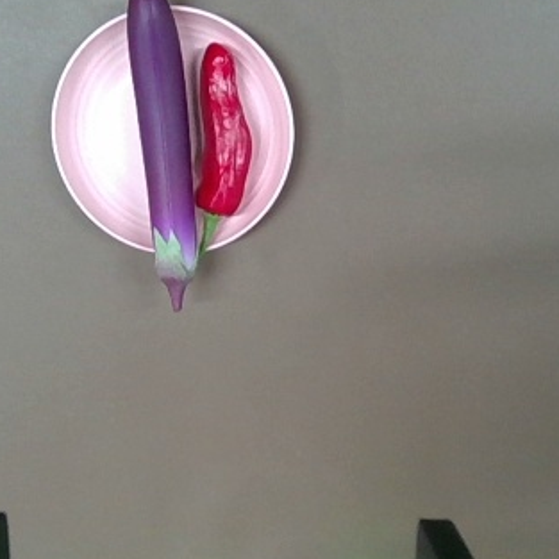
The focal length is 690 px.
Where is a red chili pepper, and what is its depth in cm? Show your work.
Pixel: (225, 125)
Opposite edges: (222, 215), (227, 51)
Size in pixels = sqrt((227 - 222)**2 + (215 - 51)**2) = 164 px
Physical size ~ 12.7 cm
Distance from the camera = focal length * physical size / size in pixels = 690 * 12.7 / 164 = 53.4 cm
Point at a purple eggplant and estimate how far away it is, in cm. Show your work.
Pixel: (154, 41)
Opposite edges: (142, 148), (190, 142)
Size in pixels = sqrt((190 - 142)**2 + (148 - 142)**2) = 48 px
Physical size ~ 3.7 cm
Distance from the camera = focal length * physical size / size in pixels = 690 * 3.7 / 48 = 53.2 cm
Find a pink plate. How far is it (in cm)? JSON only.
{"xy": [95, 108], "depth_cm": 57.1}
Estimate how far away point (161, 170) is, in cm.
53.9
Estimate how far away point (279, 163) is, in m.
0.57
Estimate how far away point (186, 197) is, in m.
0.55
